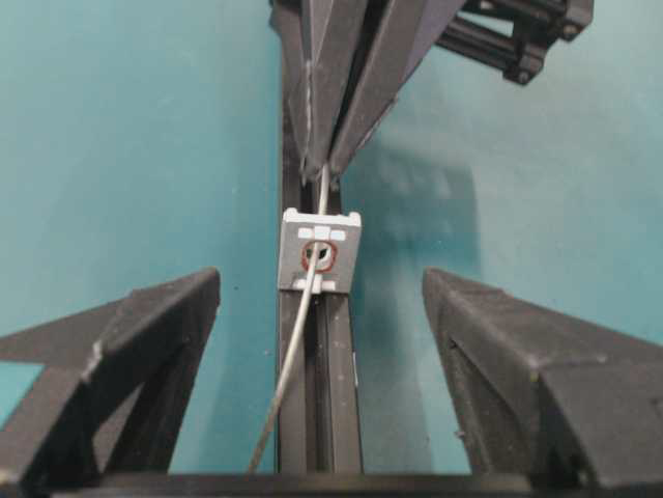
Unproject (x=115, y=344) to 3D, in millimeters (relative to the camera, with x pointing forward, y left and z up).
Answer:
(90, 28, -12)

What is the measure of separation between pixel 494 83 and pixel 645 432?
0.299 metres

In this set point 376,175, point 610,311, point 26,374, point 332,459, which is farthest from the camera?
point 376,175

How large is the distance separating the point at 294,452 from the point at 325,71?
0.093 metres

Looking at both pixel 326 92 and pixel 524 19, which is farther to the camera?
pixel 524 19

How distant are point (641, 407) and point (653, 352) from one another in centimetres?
1.4

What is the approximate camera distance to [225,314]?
0.736 feet

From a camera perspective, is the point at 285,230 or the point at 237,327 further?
the point at 237,327

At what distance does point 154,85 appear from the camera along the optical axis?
30.8cm

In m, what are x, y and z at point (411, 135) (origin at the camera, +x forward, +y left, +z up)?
(0.306, -0.038, 0.056)

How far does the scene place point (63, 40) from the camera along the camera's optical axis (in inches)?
12.75

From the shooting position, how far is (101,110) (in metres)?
0.291

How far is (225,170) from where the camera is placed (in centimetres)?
27.3

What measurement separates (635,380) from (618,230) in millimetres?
217

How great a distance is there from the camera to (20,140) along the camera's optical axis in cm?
27.1

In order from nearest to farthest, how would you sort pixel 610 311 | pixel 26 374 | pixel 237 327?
pixel 26 374 → pixel 237 327 → pixel 610 311

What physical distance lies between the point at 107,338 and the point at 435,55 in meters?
0.304

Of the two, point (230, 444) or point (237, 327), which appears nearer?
point (230, 444)

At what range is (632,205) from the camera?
289 millimetres

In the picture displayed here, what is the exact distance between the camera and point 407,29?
0.559 feet

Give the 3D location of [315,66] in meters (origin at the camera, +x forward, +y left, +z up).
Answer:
(0.170, 0.003, 0.048)

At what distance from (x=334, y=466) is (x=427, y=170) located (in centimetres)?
16.6

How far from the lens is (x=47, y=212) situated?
246mm
